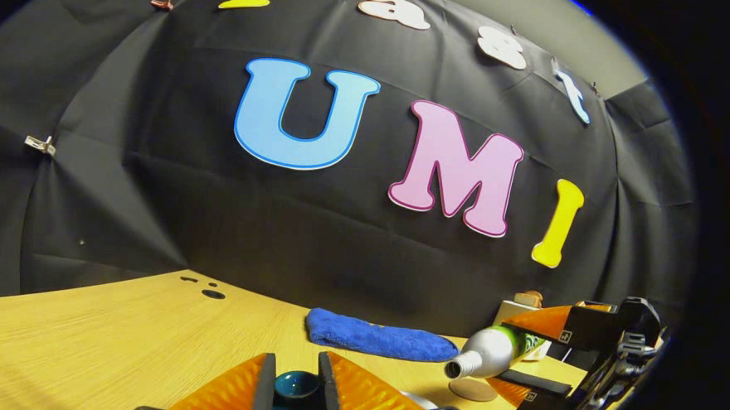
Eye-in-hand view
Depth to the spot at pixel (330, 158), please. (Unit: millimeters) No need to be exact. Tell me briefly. Looks like 589 mm.
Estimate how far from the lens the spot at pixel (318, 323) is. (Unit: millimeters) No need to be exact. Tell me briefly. About 433 mm.
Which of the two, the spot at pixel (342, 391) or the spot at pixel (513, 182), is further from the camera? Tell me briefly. My answer is the spot at pixel (513, 182).
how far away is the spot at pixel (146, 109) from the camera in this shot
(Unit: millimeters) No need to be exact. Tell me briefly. I'd estimate 484 mm.
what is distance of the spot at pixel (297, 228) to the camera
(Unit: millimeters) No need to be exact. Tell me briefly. The camera is 575 mm from the spot at pixel (297, 228).
